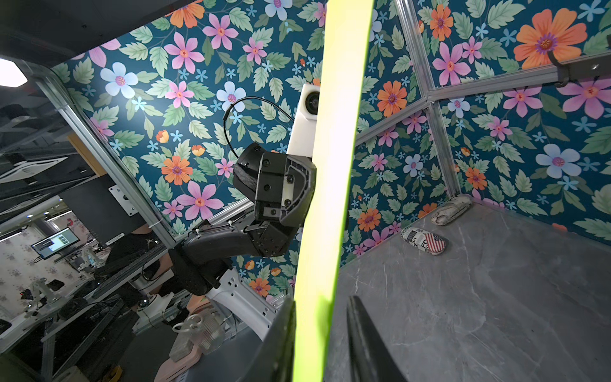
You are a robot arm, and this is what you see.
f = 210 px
Find the depth of the point at column 432, row 132.

854 mm

Using depth, how far is the point at column 425, row 65 from the point at column 486, row 256?

615 mm

Give the depth of the point at column 241, row 164 relative to the camera.

287 mm

If I'm looking through this camera, how far away is the point at column 397, row 295?

629 mm

Range to the point at column 160, row 72?

626 mm

Distance from the point at column 241, row 164 to the point at column 432, row 132?

818 mm

In this picture, how far from the camera is the point at column 461, row 47?

622 mm

depth check: the point at column 486, row 256 beyond the point at column 425, row 65?

no

